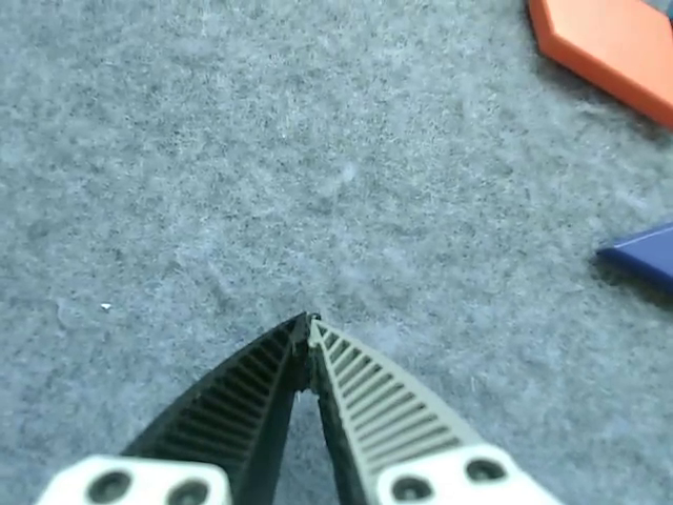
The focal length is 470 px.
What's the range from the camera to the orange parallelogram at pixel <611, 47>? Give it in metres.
0.142 m

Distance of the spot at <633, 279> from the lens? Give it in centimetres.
14.0 cm

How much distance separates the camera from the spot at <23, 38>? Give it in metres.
0.161 m

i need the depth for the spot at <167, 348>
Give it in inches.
5.6 in

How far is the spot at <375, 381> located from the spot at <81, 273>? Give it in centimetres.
10.2 cm

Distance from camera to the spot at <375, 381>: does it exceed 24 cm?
no

